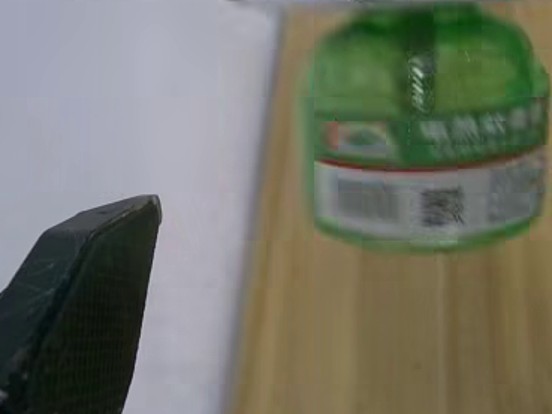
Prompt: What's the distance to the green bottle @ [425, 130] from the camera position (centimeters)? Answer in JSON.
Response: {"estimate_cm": 8.9}

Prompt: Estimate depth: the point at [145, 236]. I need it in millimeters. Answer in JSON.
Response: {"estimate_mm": 95}

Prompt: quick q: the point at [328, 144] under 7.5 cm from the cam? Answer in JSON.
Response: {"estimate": false}

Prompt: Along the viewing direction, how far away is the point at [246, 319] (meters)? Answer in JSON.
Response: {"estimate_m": 0.287}

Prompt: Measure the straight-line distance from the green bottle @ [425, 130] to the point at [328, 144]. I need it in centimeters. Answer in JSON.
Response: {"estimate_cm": 1.6}

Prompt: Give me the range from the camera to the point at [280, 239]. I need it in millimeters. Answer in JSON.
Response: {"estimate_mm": 294}

